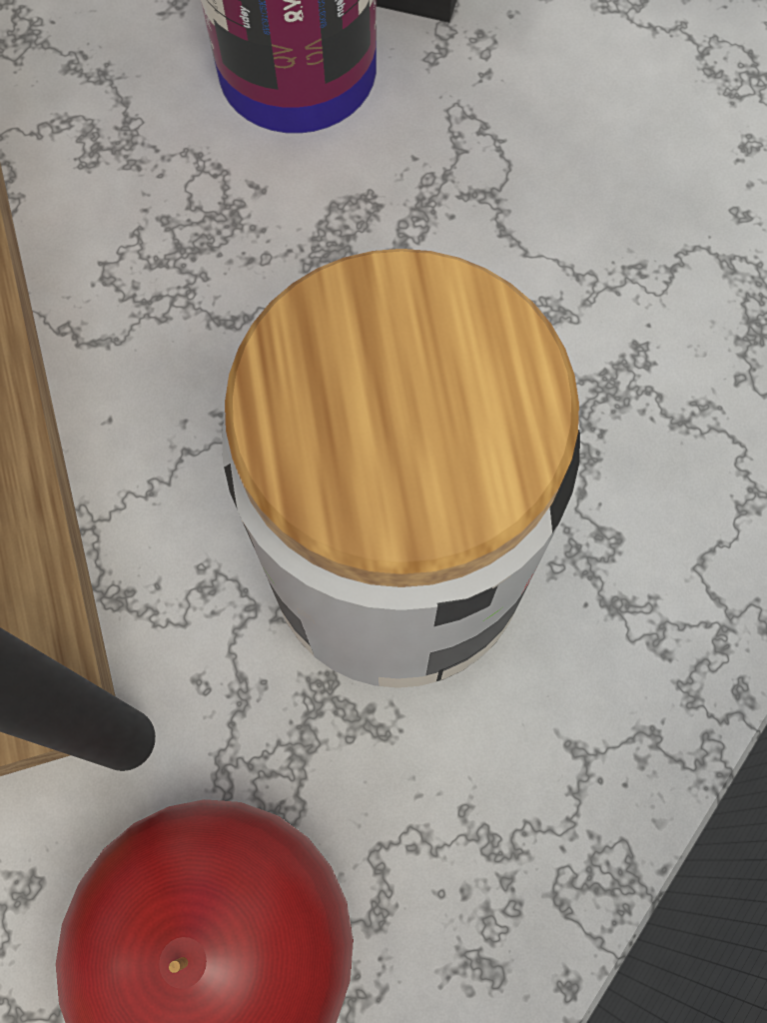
[request] Compute the depth of the jar seen at x=400, y=459 in camera coordinates. No need to be exact.
[reply] About 22 centimeters
[request] Depth to the point at x=411, y=73, please. No need to be exact.
[reply] About 42 centimeters
[request] distance between the jar seen at x=400, y=459 and the point at x=543, y=215? No need to be exact.
[reply] About 21 centimeters
[request] Estimate how far from the lens the point at x=15, y=422 is. No need to be exact.
[reply] About 35 centimeters
[request] Estimate the distance from the camera to the point at x=383, y=360. No need to be exact.
[reply] About 23 centimeters
[request] hey which is further back, the point at x=433, y=399 or the point at x=526, y=173
[reply] The point at x=526, y=173
